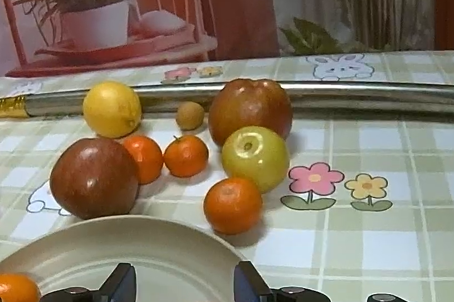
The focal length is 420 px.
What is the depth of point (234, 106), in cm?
31.2
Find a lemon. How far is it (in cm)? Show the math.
Pixel: (112, 108)
Edges: (82, 109), (141, 109)
Span in the image = 141 - 82 = 59 px
Physical span ≈ 5.7 cm
Depth = focal length · physical span / span in the image = 420 · 5.7 / 59 = 40.6 cm
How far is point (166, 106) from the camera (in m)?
0.42
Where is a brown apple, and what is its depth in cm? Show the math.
Pixel: (245, 103)
Edges: (208, 115), (290, 105)
Span in the image = √((290 - 208)² + (115 - 105)²) = 83 px
Physical span ≈ 6.5 cm
Depth = focal length · physical span / span in the image = 420 · 6.5 / 83 = 32.9 cm
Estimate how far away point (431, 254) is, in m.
0.21
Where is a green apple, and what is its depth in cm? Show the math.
Pixel: (254, 153)
Edges: (226, 140), (287, 172)
Span in the image = √((287 - 226)² + (172 - 140)²) = 69 px
Physical span ≈ 4.7 cm
Depth = focal length · physical span / span in the image = 420 · 4.7 / 69 = 28.6 cm
